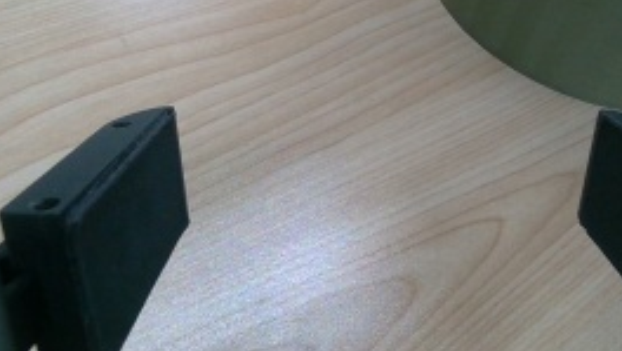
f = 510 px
Give the depth of the spot at pixel column 156, row 90 relative to the camera. I need it in mm.
It's roughly 189 millimetres from the lens.
Give the depth of the spot at pixel column 472, row 276 relative to the camera. I need it in mm.
It's roughly 156 millimetres from the lens.
Give the depth of the spot at pixel column 470, row 246 relative to the camera. I need it in mm.
It's roughly 162 millimetres from the lens.
Give the depth of the spot at pixel column 498, row 140 relative to the camera. I need it in mm.
It's roughly 187 millimetres from the lens.
Give the depth of the spot at pixel column 587, row 133 relative to the camera. I need it in mm.
It's roughly 193 millimetres from the lens.
Give the depth of the spot at pixel column 392, row 349 relative to the camera. I need it in mm.
It's roughly 143 millimetres from the lens.
